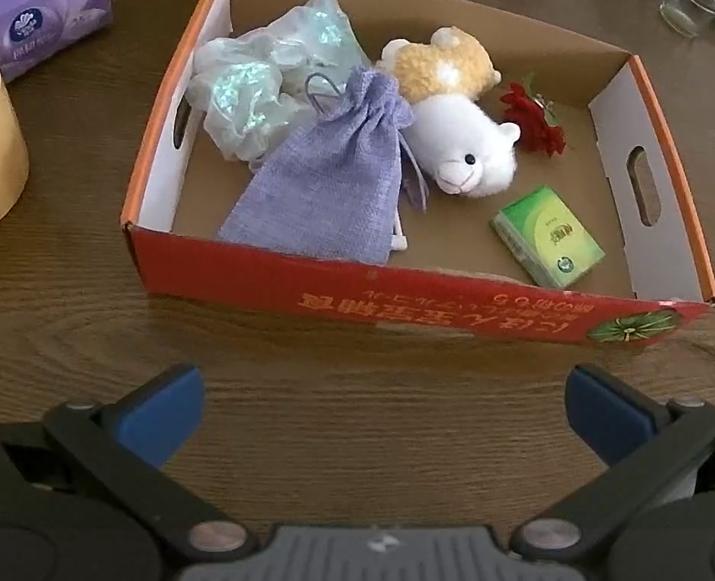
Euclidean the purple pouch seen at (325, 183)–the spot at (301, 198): 1.6 cm
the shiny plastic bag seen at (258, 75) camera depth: 30.8 cm
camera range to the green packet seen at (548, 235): 35.4 cm
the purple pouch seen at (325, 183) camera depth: 31.8 cm
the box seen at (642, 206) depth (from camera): 37.4 cm
